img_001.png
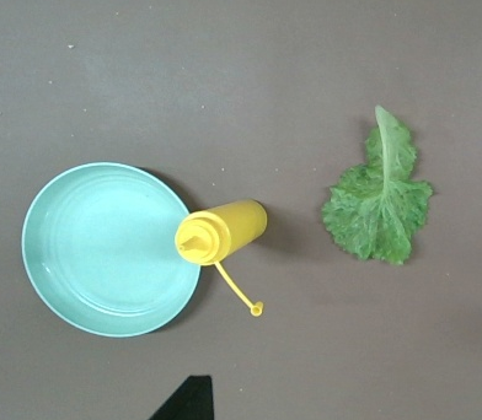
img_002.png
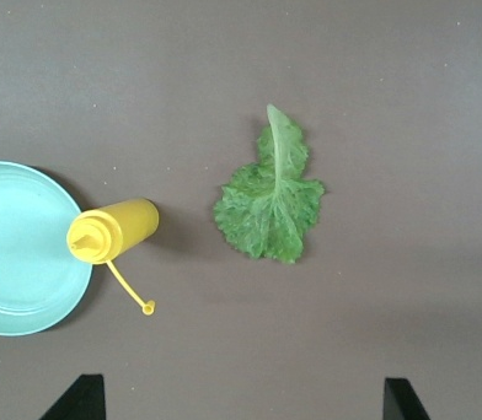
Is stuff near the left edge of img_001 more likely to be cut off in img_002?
Yes.
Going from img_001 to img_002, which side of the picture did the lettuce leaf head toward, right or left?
Left.
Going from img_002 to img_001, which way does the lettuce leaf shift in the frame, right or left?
Right.
